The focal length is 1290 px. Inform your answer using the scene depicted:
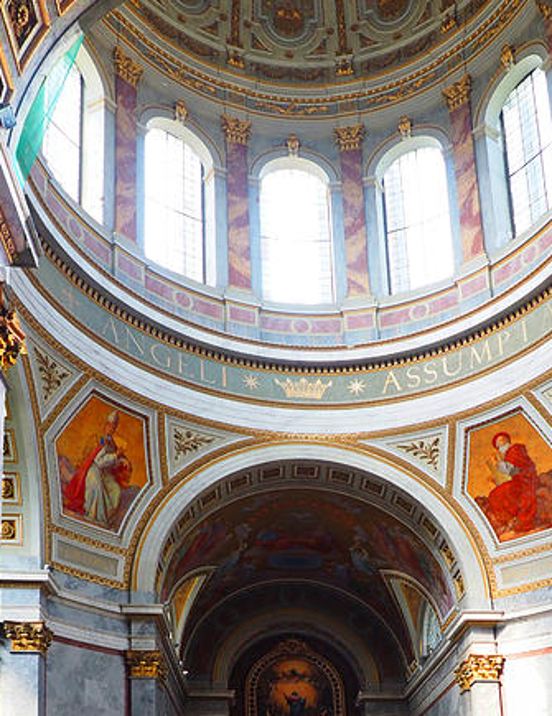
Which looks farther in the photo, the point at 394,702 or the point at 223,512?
the point at 394,702

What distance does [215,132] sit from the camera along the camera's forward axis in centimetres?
2695

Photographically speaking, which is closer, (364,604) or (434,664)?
(434,664)

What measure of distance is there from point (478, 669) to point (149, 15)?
14107 mm

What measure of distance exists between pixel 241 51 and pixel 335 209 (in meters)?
3.98

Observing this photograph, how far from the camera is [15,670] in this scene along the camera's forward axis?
783 inches

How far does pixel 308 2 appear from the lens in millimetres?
27808

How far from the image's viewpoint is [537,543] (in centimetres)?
2337

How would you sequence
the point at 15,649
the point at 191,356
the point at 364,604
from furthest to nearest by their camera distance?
the point at 364,604
the point at 191,356
the point at 15,649

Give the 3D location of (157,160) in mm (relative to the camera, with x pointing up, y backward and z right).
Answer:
(3954, -25749, -2372)

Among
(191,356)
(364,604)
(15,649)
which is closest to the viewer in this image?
(15,649)

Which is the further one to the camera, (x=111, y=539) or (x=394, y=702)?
(x=394, y=702)

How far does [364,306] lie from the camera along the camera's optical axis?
2610 cm

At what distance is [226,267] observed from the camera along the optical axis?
2587 cm

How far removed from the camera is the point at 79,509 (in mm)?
22047

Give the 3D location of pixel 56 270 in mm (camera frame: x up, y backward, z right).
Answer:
(1415, -20938, -3524)

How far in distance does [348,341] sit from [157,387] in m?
4.47

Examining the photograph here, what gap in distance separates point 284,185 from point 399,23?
4334 millimetres

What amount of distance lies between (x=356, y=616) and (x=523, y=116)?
15.2 meters

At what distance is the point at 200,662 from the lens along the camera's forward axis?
3438cm

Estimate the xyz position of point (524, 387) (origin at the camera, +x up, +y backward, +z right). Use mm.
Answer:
(-518, -22843, 4394)

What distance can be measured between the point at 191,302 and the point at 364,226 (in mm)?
4423

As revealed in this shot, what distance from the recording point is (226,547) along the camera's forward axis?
2908 cm
